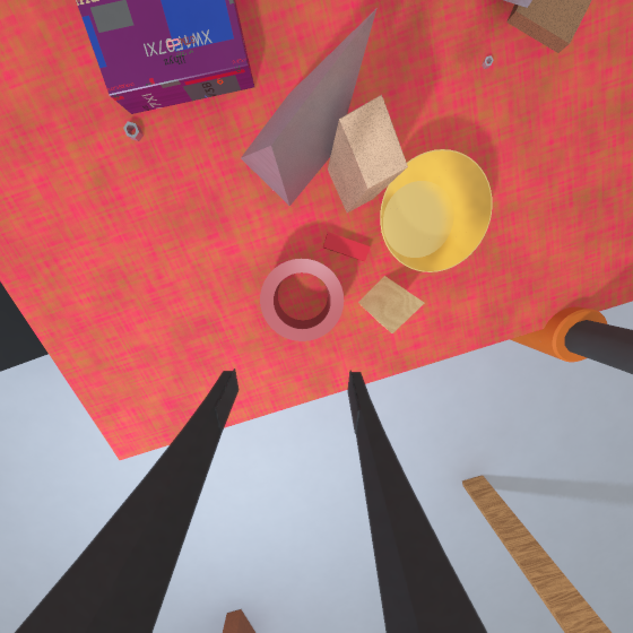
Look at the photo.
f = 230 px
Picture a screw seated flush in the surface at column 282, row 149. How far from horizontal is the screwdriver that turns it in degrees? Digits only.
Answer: 0
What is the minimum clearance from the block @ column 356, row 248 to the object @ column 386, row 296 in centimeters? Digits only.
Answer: 3.9
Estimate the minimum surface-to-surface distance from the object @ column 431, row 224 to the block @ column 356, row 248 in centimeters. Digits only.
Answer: 2.1
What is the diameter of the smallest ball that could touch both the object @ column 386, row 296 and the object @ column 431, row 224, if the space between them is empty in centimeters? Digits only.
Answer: 3.0
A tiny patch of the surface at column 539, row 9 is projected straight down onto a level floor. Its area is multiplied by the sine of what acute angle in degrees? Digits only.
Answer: 90
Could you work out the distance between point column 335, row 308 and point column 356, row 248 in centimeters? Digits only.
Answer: 9.4
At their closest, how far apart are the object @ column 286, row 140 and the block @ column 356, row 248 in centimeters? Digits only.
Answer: 6.2
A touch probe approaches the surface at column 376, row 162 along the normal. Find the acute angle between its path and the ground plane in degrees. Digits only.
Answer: 90
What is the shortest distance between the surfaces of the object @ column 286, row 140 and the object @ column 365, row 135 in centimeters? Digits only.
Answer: 0.8
